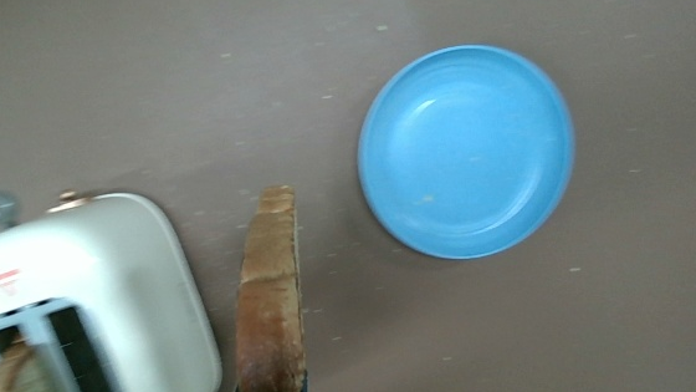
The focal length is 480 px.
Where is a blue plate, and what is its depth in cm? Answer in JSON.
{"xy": [465, 152], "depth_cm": 46.5}
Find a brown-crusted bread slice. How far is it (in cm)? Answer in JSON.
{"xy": [272, 305], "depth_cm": 13.2}
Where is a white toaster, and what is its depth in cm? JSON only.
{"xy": [101, 283], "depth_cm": 31.9}
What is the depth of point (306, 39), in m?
0.453
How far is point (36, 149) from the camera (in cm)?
46.0
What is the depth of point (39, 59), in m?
0.448
